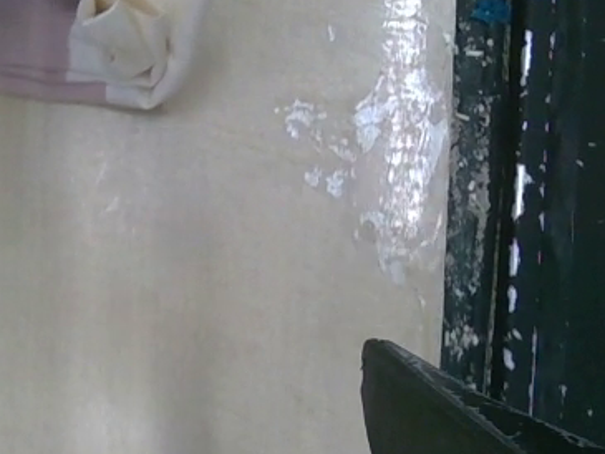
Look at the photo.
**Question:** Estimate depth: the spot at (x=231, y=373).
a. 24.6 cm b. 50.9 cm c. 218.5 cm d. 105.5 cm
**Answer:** a

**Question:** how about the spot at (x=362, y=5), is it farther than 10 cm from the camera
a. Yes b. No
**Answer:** a

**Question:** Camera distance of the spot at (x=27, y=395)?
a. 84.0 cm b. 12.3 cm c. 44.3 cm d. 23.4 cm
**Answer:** d

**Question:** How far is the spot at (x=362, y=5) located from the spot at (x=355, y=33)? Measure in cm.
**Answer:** 1.0 cm.

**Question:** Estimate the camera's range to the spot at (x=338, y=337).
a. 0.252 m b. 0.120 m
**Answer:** a

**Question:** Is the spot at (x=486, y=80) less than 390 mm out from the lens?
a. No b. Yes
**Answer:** b

